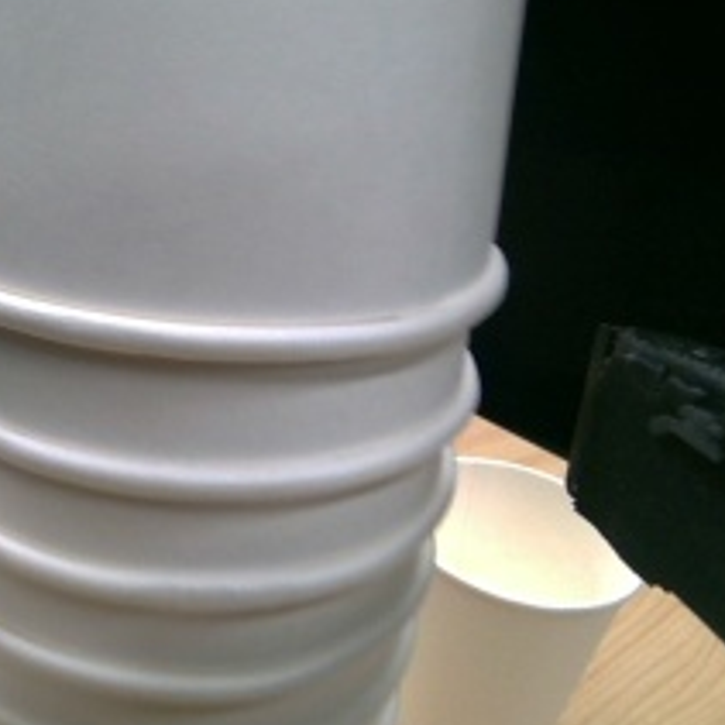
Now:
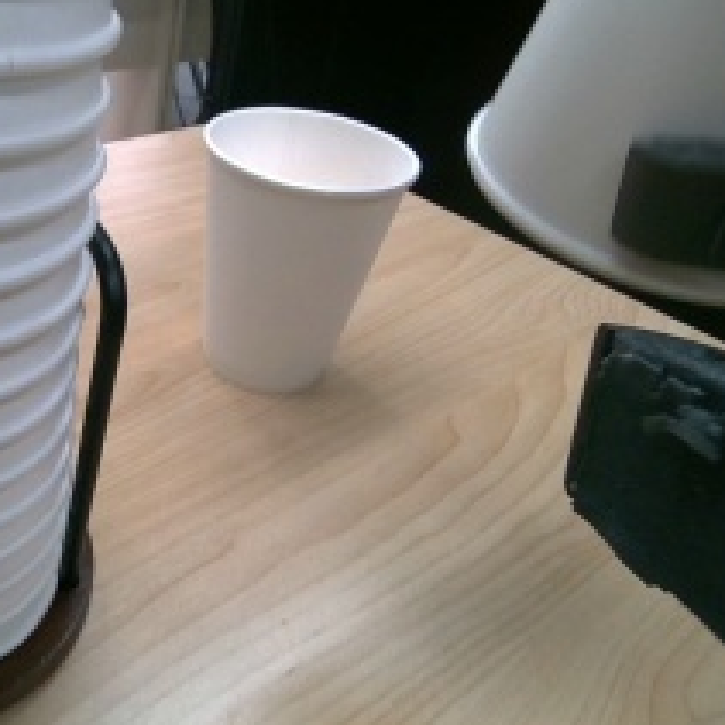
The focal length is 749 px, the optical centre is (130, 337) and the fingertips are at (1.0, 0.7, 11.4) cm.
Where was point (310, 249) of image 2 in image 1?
[521, 660]
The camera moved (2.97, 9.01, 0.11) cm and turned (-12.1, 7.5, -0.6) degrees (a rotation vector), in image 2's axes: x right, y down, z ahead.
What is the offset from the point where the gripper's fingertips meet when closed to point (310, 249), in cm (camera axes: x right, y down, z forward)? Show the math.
Match in image 1: (521, 660)
Lens distortion: small
Corrected for the turn = (521, 660) rotated by (12.1, -7.5, 0.6) degrees = (382, 477)
Parallax in y = 477 − 249 = 228 px
Pixels from centre = 477 − 337 = 140 px
Depth = (focal length × move down − pixels from centre × move ahead) ÷ parallax = (749 × 9.01 − 140 × 0.11) ÷ 228 = (6748.49 − 15.4) ÷ 228 = 6733.09 ÷ 228 = 29.5 cm
Right of the camera = (x − centre x) × depth ÷ focal length = (310 − 130) × 29.5 ÷ 749 = 7.1 cm
Down from the camera = (y − centre y) × depth ÷ focal length = (249 − 337) × 29.5 ÷ 749 = -3.5 cm
Offset = (right, down, depth) − fingertips = (7.1, -3.5, 29.5) − (1.0, 0.7, 11.4) = (6.1, -4.2, 18.1) cm
Is that point where the fingertips would close? no
